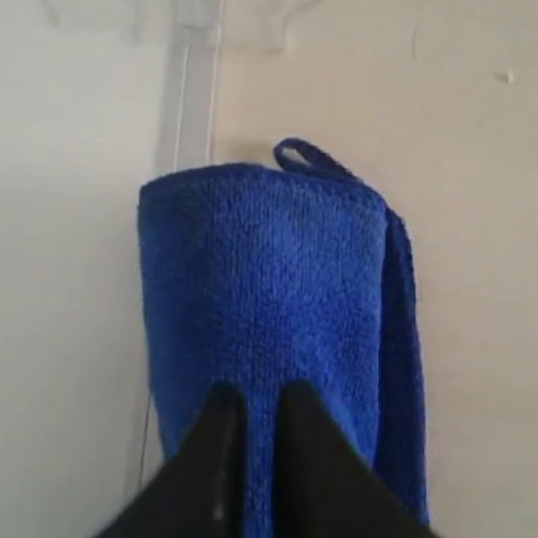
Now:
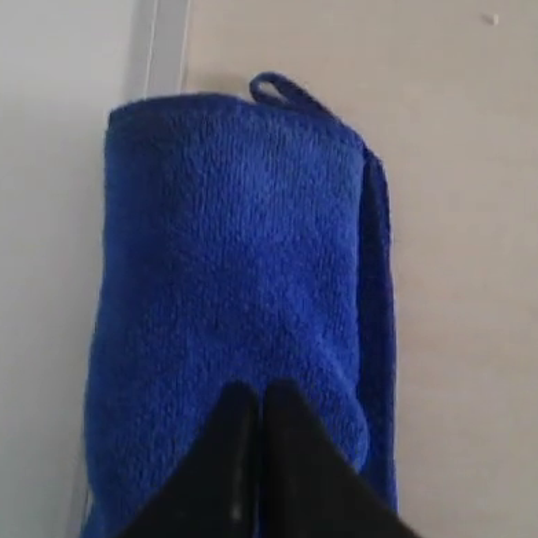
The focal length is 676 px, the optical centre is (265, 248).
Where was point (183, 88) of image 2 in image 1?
[211, 159]
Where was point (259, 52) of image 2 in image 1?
[282, 119]
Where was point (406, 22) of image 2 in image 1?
[422, 86]
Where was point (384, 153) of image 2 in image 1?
[405, 213]
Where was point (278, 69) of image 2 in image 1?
[301, 135]
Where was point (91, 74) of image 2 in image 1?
[123, 146]
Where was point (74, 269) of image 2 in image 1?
[109, 332]
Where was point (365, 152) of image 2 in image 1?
[387, 213]
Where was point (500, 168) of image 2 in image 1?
[521, 223]
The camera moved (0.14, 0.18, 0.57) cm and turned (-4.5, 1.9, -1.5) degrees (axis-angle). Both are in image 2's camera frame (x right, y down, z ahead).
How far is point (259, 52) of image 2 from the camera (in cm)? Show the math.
In image 1: (282, 119)
Lens distortion: small
Corrected for the turn = (282, 119) rotated by (4.5, -1.9, 1.5) degrees = (264, 63)
Disparity in y = 63 - 52 = 11 px
Pixels from centre = 63 - 248 = -185 px
Depth = (focal length * move down - pixels from centre * move ahead) / disparity = (676 * 0.18 - (-185) * 0.57) / 11 = (121.68 - (-105.45)) / 11 = 227.13 / 11 = 20.6 cm
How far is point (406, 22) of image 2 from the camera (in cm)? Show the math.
In image 1: (422, 86)
Lens distortion: small
Corrected for the turn = (422, 86) rotated by (4.5, -1.9, 1.5) degrees = (407, 34)
Disparity in y = 34 - 22 = 12 px
Pixels from centre = 34 - 248 = -214 px
Depth = (focal length * move down - pixels from centre * move ahead) / disparity = (676 * 0.18 - (-214) * 0.57) / 12 = (121.68 - (-121.98)) / 12 = 243.66 / 12 = 20.3 cm
